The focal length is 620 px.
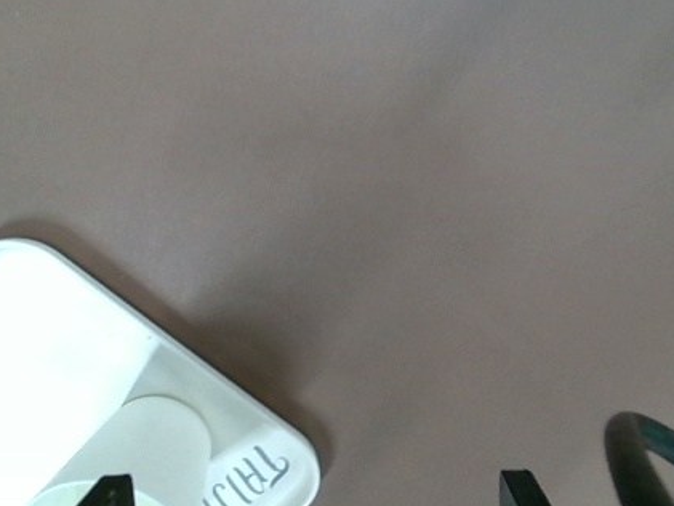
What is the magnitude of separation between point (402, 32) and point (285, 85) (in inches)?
2.25

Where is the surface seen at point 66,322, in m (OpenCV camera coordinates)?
(-0.140, 0.036, 0.325)

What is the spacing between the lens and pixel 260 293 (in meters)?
0.317

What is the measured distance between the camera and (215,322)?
324mm

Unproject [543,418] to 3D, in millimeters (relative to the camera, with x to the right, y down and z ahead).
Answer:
(112, 90, 332)

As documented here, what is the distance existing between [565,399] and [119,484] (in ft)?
0.829

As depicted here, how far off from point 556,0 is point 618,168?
8.2 cm

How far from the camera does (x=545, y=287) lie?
0.307m

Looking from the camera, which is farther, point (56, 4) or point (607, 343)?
point (607, 343)

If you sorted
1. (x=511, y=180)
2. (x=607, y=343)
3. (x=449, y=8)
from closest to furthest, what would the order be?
(x=449, y=8) < (x=511, y=180) < (x=607, y=343)

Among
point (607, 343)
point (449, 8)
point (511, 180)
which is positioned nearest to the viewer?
point (449, 8)

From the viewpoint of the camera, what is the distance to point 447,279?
308 millimetres

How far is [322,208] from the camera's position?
30.1 centimetres

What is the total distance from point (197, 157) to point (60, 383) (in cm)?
14.9

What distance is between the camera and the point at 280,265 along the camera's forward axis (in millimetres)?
311

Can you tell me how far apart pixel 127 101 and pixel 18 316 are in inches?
5.06

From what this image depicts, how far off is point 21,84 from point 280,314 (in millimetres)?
163

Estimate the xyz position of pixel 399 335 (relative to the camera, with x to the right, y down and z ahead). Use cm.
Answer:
(3.2, 4.3, 32.0)

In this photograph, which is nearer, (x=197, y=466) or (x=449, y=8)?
(x=449, y=8)

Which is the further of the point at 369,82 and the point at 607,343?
the point at 607,343

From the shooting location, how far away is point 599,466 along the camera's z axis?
33.9 centimetres

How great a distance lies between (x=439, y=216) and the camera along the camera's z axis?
0.298 m

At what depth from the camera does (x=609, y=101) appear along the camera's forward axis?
0.276 meters
